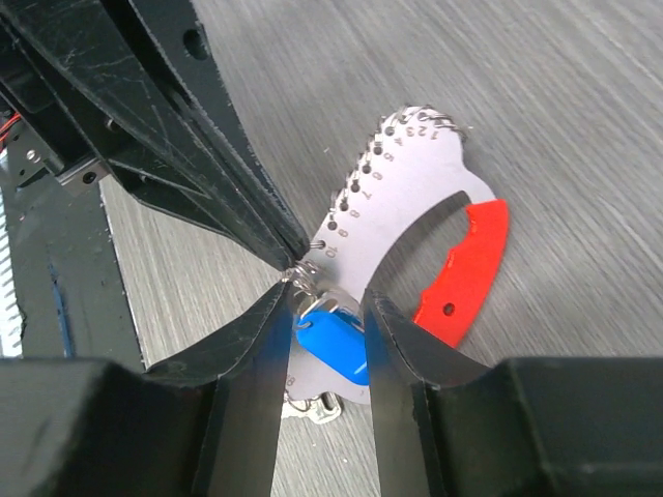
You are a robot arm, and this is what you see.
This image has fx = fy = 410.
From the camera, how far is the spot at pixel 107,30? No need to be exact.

11 cm or so.

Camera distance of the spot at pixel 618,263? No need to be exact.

That's 18 cm.

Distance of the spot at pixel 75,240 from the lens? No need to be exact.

31 cm.

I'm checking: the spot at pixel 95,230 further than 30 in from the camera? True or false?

false

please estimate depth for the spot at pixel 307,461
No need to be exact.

Close to 21 cm.

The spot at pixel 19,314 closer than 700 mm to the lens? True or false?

true

